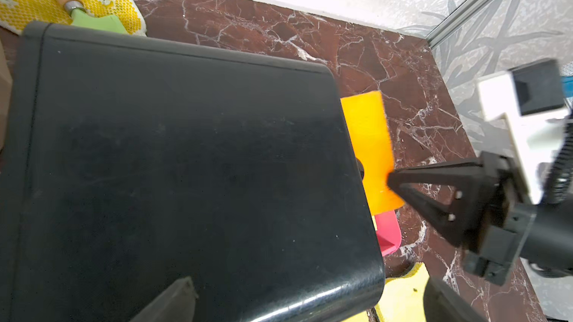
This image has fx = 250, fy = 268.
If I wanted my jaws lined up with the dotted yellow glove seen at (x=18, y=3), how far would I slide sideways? 31.9 centimetres left.
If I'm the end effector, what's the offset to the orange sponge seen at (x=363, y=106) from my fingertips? 5.7 centimetres right / 0.6 centimetres up / 18.6 centimetres forward.
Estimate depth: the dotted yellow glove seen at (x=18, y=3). 28.0 centimetres.
